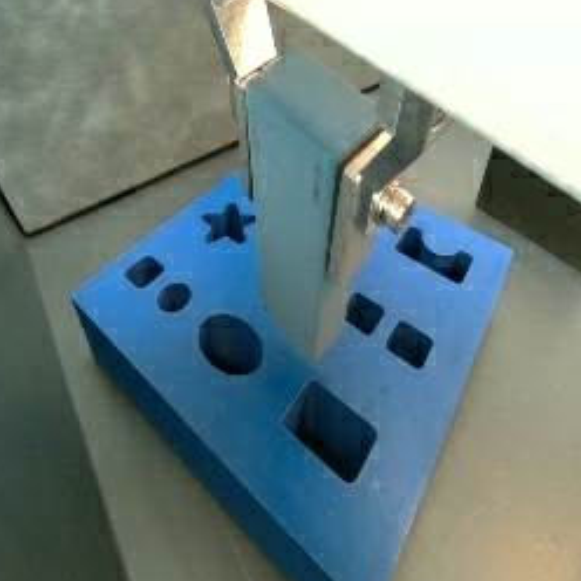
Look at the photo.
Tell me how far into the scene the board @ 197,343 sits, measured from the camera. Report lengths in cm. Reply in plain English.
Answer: Depth: 22.1 centimeters.
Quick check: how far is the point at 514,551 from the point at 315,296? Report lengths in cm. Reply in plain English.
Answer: About 16.7 centimeters apart.
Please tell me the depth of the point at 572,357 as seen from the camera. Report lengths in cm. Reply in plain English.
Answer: I'd say 28.8 centimeters.
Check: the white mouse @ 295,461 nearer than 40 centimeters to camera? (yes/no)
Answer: I can't see the white mouse here.
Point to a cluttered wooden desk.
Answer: I don't see any cluttered wooden desk in this image.
